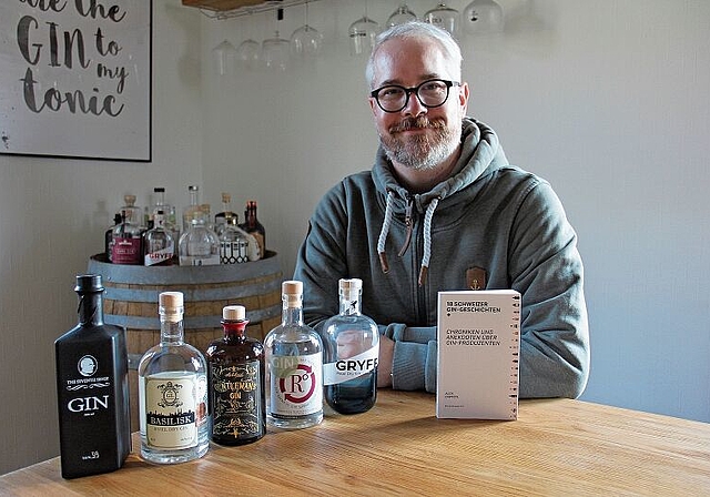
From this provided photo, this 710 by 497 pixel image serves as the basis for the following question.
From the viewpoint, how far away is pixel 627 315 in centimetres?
186

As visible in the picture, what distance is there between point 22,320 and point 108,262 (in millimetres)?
334

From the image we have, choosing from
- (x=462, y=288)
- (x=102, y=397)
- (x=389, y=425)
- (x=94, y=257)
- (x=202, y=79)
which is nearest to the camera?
(x=102, y=397)

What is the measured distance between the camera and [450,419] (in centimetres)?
100

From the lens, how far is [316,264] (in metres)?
1.43

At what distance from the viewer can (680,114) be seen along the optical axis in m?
1.74

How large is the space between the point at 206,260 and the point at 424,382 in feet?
3.48

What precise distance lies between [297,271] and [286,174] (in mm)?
1080

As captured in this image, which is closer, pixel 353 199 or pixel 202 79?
pixel 353 199

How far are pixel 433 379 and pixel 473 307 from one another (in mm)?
192

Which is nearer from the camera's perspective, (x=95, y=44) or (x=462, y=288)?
(x=462, y=288)

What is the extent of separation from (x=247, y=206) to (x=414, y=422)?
1.39m

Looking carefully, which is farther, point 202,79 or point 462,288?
point 202,79

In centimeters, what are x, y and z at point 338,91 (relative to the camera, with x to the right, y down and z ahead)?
(-5, -51, 231)

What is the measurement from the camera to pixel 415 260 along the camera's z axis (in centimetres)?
141

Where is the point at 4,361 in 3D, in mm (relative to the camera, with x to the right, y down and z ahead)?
(-1014, 326, 2078)

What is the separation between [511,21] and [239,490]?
1.58 metres

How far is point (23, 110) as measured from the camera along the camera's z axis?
2.04 m

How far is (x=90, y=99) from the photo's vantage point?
222 centimetres

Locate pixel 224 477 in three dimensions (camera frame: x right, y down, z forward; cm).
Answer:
(-15, 26, 80)

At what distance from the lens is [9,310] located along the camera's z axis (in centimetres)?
208

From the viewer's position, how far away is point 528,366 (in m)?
1.10

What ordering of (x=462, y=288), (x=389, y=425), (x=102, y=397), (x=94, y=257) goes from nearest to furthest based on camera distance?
(x=102, y=397) → (x=389, y=425) → (x=462, y=288) → (x=94, y=257)
